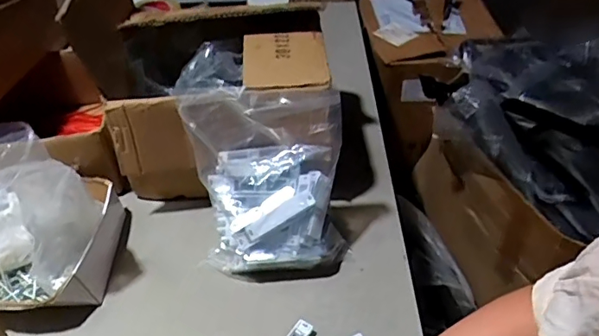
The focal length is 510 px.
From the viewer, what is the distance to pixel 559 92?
92.3 centimetres

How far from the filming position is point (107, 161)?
713mm

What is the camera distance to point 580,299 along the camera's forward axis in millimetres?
374

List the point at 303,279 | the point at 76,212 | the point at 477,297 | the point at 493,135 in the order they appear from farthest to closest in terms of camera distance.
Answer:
the point at 477,297
the point at 493,135
the point at 303,279
the point at 76,212

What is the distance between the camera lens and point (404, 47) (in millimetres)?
1185

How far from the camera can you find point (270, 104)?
1.981 ft

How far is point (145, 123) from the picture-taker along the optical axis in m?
0.65

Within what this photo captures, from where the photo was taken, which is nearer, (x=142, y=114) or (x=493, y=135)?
(x=142, y=114)

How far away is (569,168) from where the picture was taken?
0.82 meters

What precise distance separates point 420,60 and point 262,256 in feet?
2.32

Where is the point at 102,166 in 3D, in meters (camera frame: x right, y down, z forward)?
(-0.281, -0.003, 0.717)

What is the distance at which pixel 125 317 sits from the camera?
0.63 meters

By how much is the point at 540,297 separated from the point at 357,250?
0.29 metres

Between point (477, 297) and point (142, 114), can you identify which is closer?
point (142, 114)

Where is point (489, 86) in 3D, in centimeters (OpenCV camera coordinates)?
(33.7, -14.4, 93.7)

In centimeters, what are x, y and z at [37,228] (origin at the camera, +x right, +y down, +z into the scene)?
(-31.4, 7.3, 59.6)

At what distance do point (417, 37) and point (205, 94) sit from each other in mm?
759

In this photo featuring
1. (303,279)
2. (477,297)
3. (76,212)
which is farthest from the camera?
(477,297)

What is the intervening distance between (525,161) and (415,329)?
351 millimetres

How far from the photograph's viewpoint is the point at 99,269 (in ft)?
2.13

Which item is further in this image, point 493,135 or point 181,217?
point 493,135

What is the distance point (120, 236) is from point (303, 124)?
0.996 ft

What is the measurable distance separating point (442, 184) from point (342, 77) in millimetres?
355
